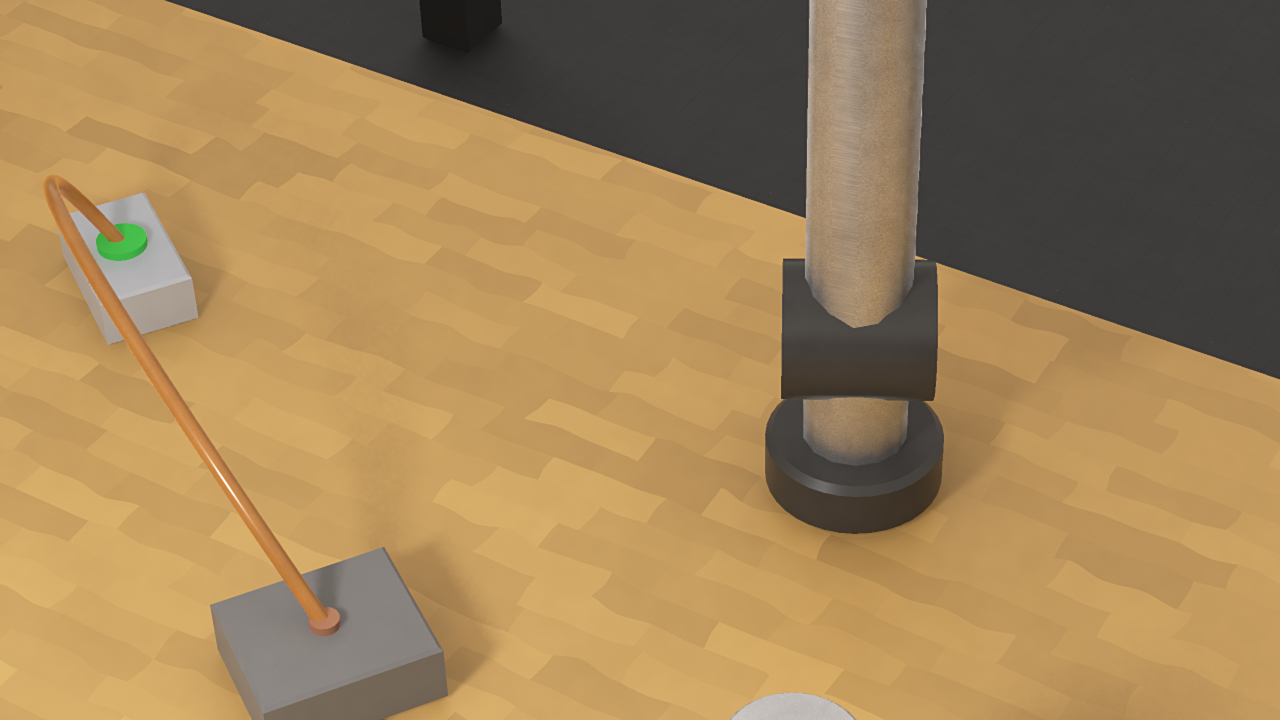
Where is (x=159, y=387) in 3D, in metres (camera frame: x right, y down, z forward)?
(-0.241, 0.014, 1.417)

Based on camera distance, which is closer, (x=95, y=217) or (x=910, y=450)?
(x=910, y=450)

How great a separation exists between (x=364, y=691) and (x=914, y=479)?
1.034ft

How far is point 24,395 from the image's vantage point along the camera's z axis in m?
1.614

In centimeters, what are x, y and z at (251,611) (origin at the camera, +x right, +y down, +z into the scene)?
(-19.7, 12.7, 142.7)

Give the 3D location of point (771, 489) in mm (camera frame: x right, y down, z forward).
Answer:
(71, 70, 1529)

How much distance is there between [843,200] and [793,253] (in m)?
0.301

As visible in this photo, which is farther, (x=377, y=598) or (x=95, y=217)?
(x=95, y=217)

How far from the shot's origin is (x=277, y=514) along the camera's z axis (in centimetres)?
153.4

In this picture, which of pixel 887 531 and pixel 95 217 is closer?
pixel 887 531

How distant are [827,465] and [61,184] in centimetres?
46.0

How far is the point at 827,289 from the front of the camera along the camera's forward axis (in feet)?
4.703

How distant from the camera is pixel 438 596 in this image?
148.4 cm

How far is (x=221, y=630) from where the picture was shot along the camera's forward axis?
4.670ft

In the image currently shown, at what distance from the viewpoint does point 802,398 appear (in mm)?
1477

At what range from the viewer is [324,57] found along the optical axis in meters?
1.866

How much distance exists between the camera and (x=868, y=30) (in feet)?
4.370

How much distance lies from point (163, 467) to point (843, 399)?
38.4 cm

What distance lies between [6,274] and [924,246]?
1396mm

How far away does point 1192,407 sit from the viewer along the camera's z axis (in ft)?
5.190

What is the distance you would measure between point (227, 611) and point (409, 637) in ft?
0.314
